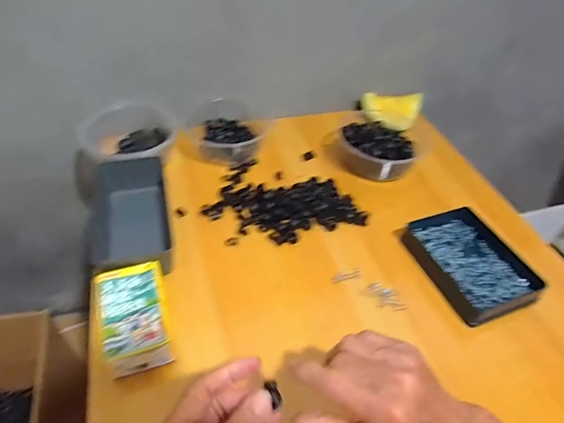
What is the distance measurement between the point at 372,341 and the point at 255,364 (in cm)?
9.7

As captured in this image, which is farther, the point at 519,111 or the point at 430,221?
the point at 519,111

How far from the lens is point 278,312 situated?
0.470 m

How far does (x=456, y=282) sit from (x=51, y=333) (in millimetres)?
653

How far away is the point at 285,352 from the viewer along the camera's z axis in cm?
43.8

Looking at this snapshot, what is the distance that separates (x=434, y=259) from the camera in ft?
1.688

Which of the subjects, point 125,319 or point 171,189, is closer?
point 125,319

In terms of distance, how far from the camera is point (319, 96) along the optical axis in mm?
728

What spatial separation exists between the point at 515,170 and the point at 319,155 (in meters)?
0.902

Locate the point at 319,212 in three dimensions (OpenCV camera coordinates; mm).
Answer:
(53, 2, 576)

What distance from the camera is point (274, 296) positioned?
0.483 metres

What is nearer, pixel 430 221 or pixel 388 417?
pixel 388 417

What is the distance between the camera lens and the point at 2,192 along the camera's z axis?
73.6cm

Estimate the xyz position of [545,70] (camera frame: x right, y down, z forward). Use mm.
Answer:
(666, -357, 1032)

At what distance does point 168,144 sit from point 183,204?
9.3cm

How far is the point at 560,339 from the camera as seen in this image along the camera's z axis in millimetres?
462

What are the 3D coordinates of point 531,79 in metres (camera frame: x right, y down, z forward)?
(0.663, -0.351, 1.082)

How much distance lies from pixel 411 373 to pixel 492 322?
0.791 ft

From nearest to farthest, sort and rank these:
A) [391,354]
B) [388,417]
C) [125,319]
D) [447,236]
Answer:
[388,417]
[391,354]
[125,319]
[447,236]

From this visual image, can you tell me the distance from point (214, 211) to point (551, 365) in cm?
44.8

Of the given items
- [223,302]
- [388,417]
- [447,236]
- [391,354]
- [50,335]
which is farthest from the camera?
[50,335]

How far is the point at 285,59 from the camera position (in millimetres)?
704

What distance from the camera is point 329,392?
28.4 cm
